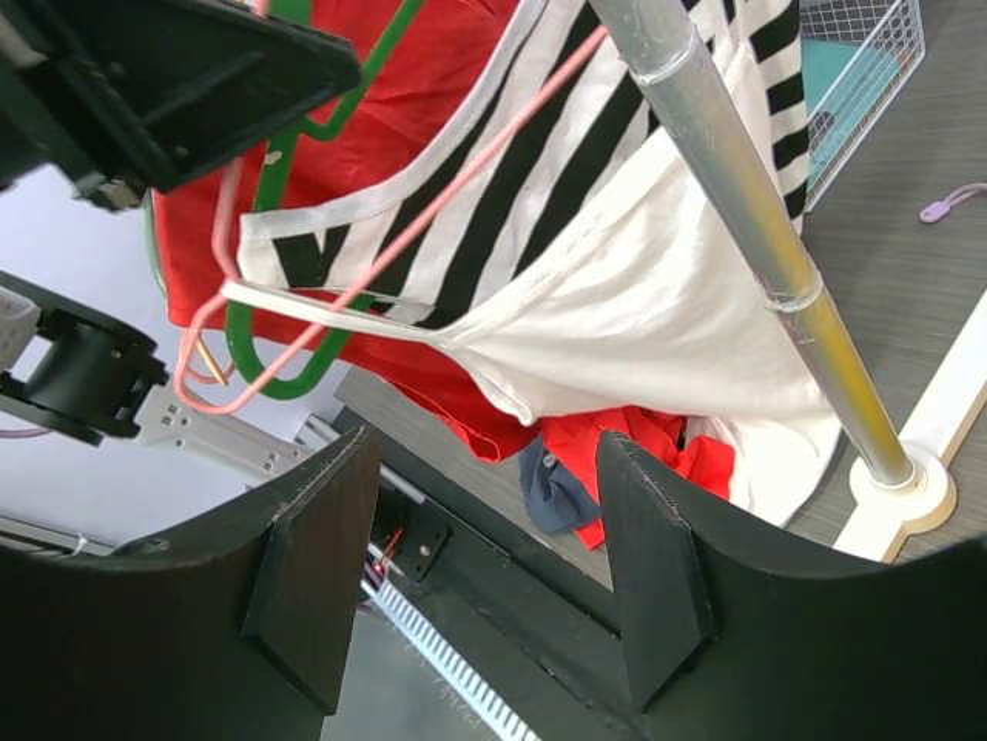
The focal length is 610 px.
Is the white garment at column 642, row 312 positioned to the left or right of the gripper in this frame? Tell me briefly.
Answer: Right, no doubt.
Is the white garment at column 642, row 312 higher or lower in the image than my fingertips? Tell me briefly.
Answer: The white garment at column 642, row 312 is higher in the image.
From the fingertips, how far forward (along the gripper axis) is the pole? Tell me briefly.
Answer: Around 0.099 meters to go.
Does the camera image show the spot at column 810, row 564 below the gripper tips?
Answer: Yes.
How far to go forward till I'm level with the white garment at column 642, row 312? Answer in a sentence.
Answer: I'd say 0.164 meters.
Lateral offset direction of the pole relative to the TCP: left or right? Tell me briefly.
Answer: Right, I think.
